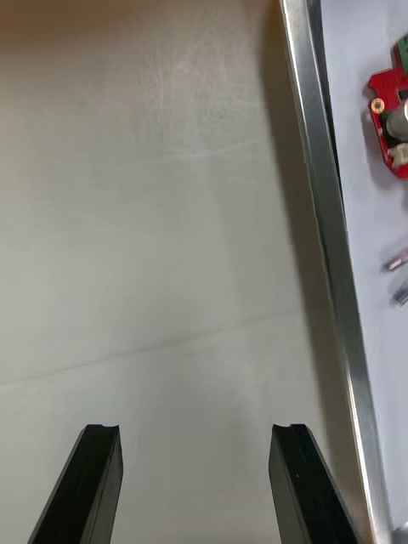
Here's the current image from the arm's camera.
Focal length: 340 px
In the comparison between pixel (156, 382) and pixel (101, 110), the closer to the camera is pixel (101, 110).
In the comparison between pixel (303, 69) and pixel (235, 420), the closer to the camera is pixel (303, 69).
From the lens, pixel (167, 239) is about 0.174 m away.
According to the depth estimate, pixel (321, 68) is 0.161 m from the camera.
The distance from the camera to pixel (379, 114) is 0.166 m.
